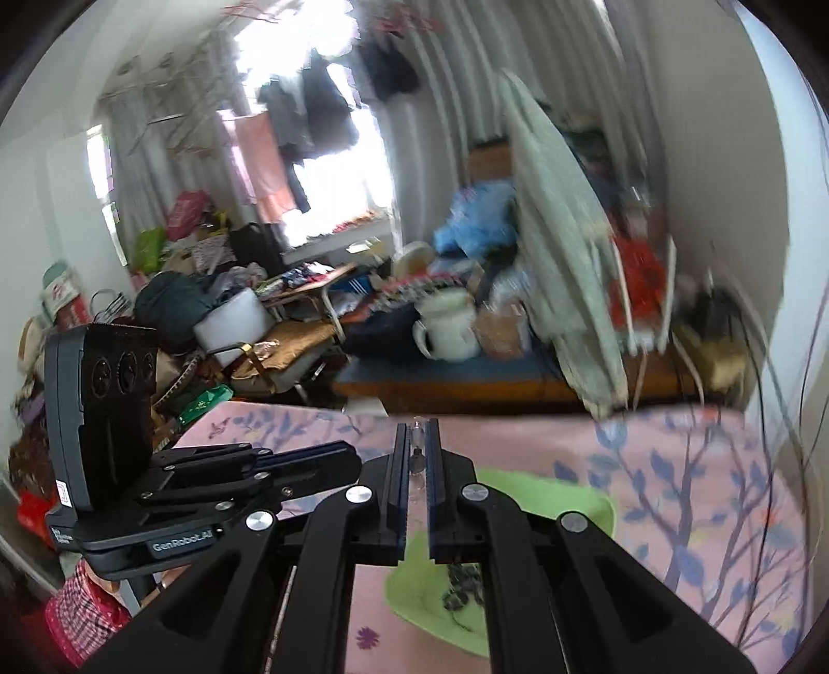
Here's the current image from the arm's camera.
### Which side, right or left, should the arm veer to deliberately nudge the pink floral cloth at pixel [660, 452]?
right

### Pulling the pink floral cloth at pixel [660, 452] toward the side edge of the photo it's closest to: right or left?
right

